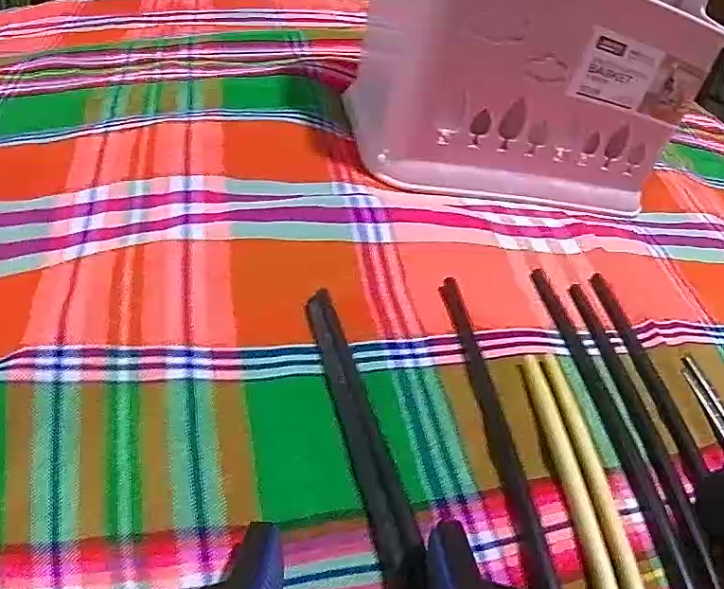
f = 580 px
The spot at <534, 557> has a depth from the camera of 12.8 centimetres.
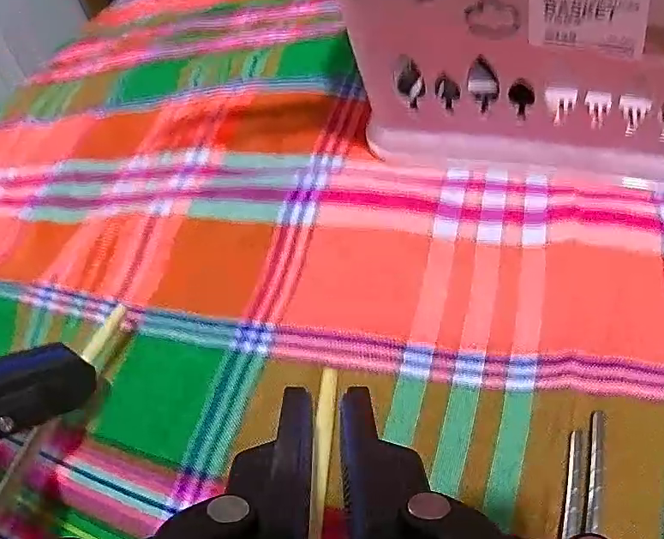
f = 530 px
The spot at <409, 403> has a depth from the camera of 14.7 centimetres.
